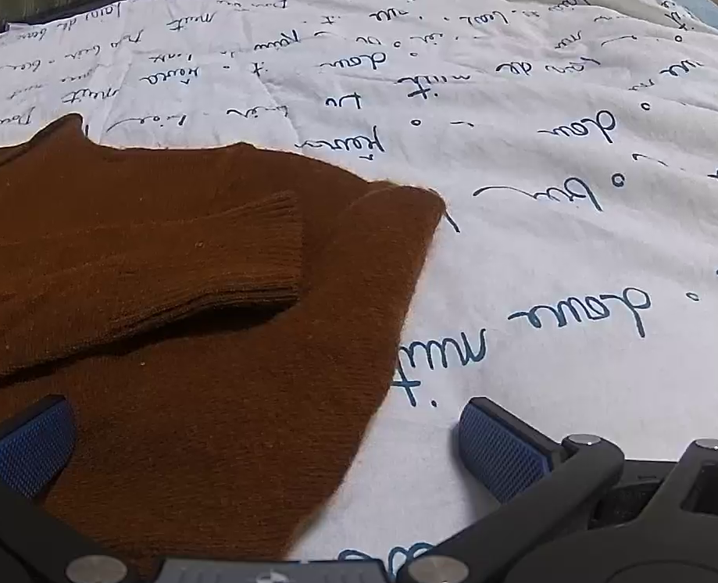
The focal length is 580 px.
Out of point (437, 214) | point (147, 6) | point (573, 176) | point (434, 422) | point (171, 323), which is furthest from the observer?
point (147, 6)

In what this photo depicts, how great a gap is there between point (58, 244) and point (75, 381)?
0.266ft

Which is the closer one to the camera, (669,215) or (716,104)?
(669,215)

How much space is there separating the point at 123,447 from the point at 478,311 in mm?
107

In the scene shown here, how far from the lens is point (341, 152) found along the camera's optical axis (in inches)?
10.09

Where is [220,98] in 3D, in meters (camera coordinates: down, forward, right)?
(-0.114, 0.323, -0.080)

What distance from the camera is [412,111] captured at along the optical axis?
0.288 m

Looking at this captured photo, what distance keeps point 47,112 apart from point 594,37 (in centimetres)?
39.6

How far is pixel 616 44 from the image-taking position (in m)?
0.344

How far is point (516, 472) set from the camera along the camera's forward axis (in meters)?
0.105

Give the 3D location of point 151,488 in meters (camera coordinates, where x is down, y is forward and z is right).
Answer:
(0.043, 0.114, -0.043)

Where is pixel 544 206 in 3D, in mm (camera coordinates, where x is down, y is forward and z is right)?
(-31, 212, 71)

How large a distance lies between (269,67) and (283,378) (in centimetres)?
27.3

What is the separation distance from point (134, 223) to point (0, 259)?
0.189 feet

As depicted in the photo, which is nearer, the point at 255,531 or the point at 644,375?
the point at 255,531

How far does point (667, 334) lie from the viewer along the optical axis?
159 millimetres

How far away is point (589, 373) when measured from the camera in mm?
151

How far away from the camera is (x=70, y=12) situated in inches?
39.30

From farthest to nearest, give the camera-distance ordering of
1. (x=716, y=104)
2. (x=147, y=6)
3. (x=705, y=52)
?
(x=147, y=6) > (x=705, y=52) > (x=716, y=104)

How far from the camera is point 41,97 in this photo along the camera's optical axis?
36.2cm

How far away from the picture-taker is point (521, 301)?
175mm

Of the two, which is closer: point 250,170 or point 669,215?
point 669,215

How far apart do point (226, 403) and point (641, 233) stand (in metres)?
0.156
